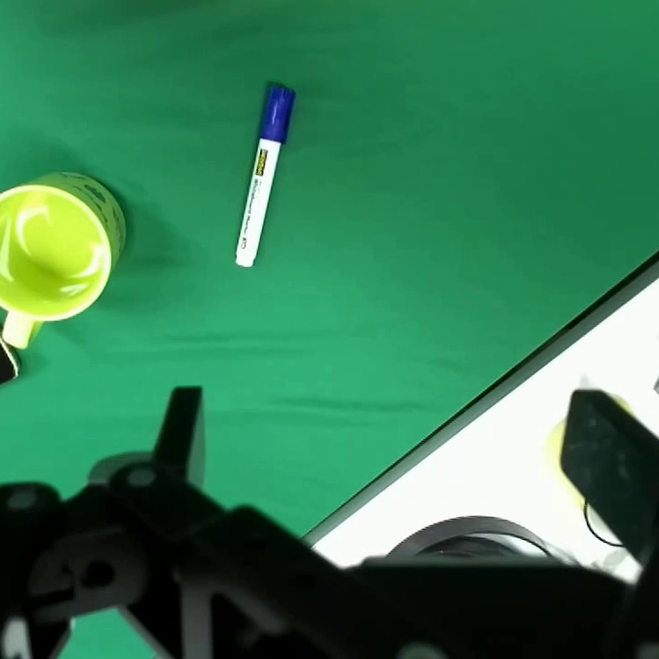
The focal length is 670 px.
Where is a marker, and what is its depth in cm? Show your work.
Location: (281, 97)
Opposite edges: (245, 267), (283, 87)
Apparent span = √((283 - 245)² + (267 - 87)²) = 184 px
Actual span ≈ 13.4 cm
Depth = focal length · actual span / apparent span = 670 · 13.4 / 184 = 48.8 cm
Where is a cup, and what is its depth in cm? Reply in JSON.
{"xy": [49, 227], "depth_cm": 48.5}
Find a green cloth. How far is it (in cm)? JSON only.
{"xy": [525, 134], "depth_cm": 51.6}
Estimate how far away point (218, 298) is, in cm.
53.5
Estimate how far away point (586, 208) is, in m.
0.539
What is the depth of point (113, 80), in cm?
47.6
